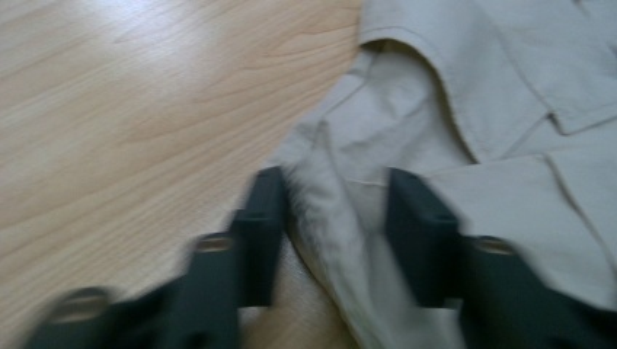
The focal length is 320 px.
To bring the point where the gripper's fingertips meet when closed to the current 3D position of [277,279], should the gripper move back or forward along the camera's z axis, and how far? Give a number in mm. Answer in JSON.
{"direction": "back", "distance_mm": 33}

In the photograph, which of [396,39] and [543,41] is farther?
[543,41]

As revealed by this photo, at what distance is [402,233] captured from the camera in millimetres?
83

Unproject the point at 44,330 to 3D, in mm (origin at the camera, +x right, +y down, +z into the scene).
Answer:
(-43, 25, 51)

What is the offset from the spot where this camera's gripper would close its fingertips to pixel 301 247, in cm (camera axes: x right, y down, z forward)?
(-1.1, 1.4, -2.3)

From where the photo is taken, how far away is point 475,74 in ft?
0.43

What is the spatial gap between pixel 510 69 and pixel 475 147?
0.186ft

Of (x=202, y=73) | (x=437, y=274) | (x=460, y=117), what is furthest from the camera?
(x=202, y=73)

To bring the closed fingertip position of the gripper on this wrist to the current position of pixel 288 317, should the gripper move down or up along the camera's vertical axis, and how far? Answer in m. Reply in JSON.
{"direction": "down", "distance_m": 0.037}

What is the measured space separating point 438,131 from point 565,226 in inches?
1.93

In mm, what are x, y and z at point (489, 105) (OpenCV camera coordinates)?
(73, -28, 126)

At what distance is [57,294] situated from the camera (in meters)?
0.10

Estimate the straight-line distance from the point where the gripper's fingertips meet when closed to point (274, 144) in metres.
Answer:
0.03

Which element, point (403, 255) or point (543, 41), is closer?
point (403, 255)

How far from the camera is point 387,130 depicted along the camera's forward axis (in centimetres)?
11.2

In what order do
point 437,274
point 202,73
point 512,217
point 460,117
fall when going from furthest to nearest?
1. point 202,73
2. point 460,117
3. point 512,217
4. point 437,274

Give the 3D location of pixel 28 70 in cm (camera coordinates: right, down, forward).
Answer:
(-12.5, -4.6, 14.0)

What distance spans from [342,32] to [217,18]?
0.06 metres

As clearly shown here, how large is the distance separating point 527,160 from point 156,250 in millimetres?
132

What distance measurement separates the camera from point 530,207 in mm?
99

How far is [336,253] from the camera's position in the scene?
0.09 metres

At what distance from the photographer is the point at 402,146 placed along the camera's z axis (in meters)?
0.11

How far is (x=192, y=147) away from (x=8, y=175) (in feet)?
0.22

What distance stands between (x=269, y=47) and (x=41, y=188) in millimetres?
109

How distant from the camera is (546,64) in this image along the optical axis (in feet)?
0.47

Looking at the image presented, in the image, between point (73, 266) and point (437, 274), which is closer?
point (437, 274)

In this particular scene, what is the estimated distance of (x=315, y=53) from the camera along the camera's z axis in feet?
0.49
